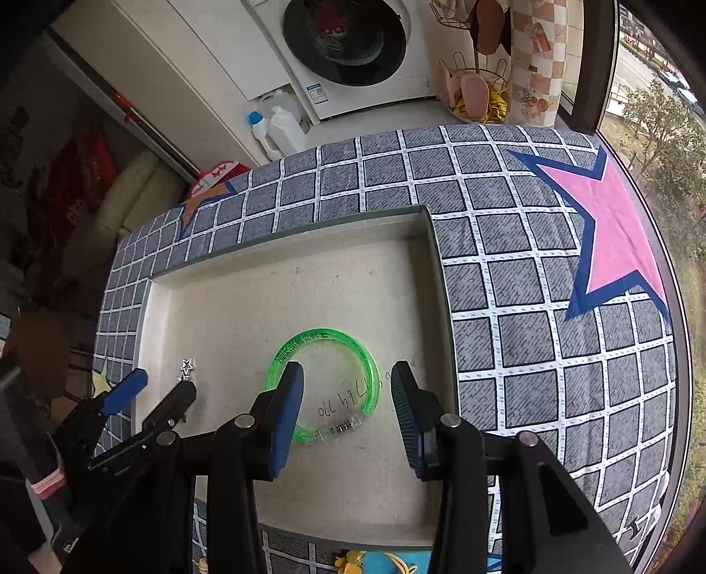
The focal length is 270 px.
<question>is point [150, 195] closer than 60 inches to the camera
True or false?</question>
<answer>true</answer>
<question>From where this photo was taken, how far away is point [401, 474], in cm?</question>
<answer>Estimated at 14.2 centimeters.</answer>
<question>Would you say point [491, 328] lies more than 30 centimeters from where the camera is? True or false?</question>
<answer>false</answer>
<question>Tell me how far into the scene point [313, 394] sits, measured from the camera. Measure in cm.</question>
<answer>Somewhere near 17.7 centimeters.</answer>
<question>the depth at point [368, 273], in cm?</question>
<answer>19.4 centimeters from the camera.</answer>
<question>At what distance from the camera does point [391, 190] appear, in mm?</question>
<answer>Approximately 213 millimeters.</answer>
